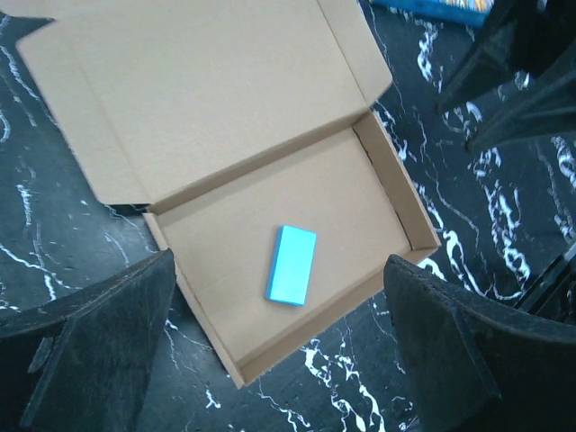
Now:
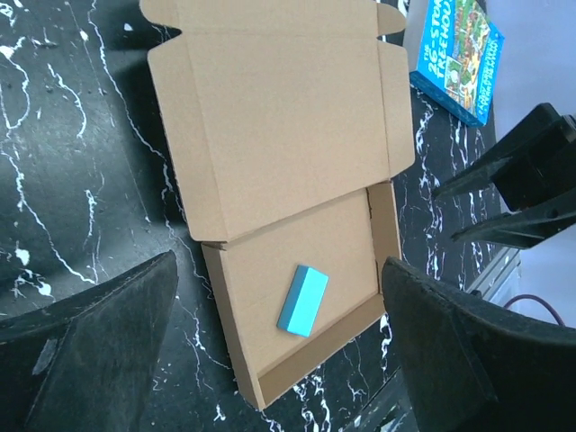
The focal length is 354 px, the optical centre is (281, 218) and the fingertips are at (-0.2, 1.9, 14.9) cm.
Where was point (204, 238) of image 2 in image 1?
[118, 201]
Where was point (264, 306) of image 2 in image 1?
[240, 278]
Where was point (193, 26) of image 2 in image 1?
[66, 12]
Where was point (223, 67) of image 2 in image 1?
[107, 40]
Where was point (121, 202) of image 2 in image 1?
[54, 190]
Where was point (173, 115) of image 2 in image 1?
[56, 91]
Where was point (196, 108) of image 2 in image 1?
[84, 82]
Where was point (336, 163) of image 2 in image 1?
[278, 103]
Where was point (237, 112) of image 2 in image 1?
[133, 77]
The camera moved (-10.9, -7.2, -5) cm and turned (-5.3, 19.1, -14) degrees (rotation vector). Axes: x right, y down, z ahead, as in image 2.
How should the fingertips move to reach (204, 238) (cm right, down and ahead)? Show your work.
In image 1: (118, 201)
Lens distortion: small
Without the rotation = (118, 201) rotated by (5.3, -19.1, 14) degrees = (-45, 92)
Parallax in x = -45 - 204 = -249 px
Pixels from centre = -45 - 281 = -326 px
Depth = (focal length * move right - pixels from centre * move ahead) / parallax = (354 * (-10.9) - (-326) * (-5)) / (-249) = (-3858.6 - 1630) / (-249) = -5488.6 / (-249) = 22.0 cm
Right of the camera = (x - centre x) * depth / focal length = (204 - 281) * 22.0 / 354 = -4.8 cm
Down from the camera = (y - centre y) * depth / focal length = (238 - 218) * 22.0 / 354 = 1.2 cm
Offset = (right, down, depth) - fingertips = (-4.8, 1.2, 22.0) - (-0.2, 1.9, 14.9) = (-4.6, -0.7, 7.1) cm
If I closed now, would that point be between the fingertips? no
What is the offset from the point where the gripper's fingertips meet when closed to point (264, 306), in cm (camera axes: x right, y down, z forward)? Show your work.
In image 1: (240, 278)
Lens distortion: small
Without the rotation = (240, 278) rotated by (5.3, -19.1, 14) degrees = (102, 221)
Parallax in x = 102 - 264 = -162 px
Pixels from centre = 102 - 281 = -179 px
Depth = (focal length * move right - pixels from centre * move ahead) / parallax = (354 * (-10.9) - (-179) * (-5)) / (-162) = (-3858.6 - 895) / (-162) = -4753.6 / (-162) = 29.3 cm
Right of the camera = (x - centre x) * depth / focal length = (264 - 281) * 29.3 / 354 = -1.4 cm
Down from the camera = (y - centre y) * depth / focal length = (306 - 218) * 29.3 / 354 = 7.3 cm
Offset = (right, down, depth) - fingertips = (-1.4, 7.3, 29.3) - (-0.2, 1.9, 14.9) = (-1.2, 5.4, 14.4) cm
If I closed now, would that point be between the fingertips? no
